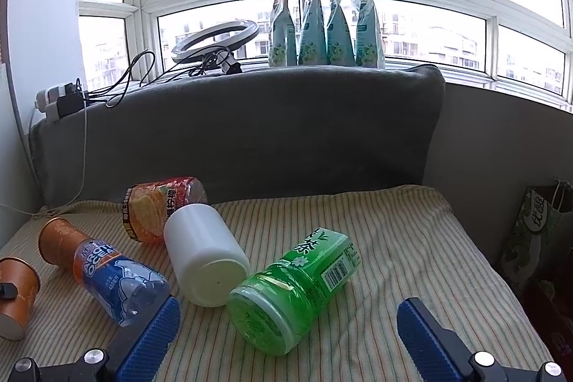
### If the camera were focused on the orange jar seen at (x=161, y=210), would switching to the orange-blue bottle seen at (x=119, y=279) mean focusing farther away?
no

### On a mirror-reversed display of this view, which side of the green bottle seen at (x=294, y=288) would the white jar seen at (x=204, y=261) show up on, left or right?
right

### Would the orange jar seen at (x=161, y=210) need a longer hook than the orange-blue bottle seen at (x=119, y=279) to pull it in to the camera?
yes

